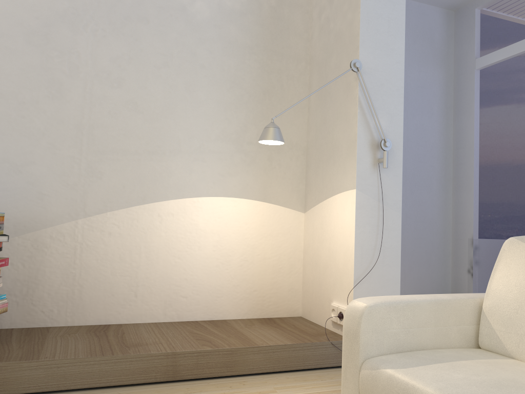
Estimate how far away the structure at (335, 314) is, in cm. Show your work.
Edge pixels: (338, 304), (335, 323)
Real span ≈ 12.1 cm
Span in the image = sqrt((338 - 335)^2 + (323 - 304)^2) = 19 px
Focal length ≈ 450 px
Distance from the camera = focal length * real span / span in the image = 450 * 12.1 / 19 = 286.6 cm
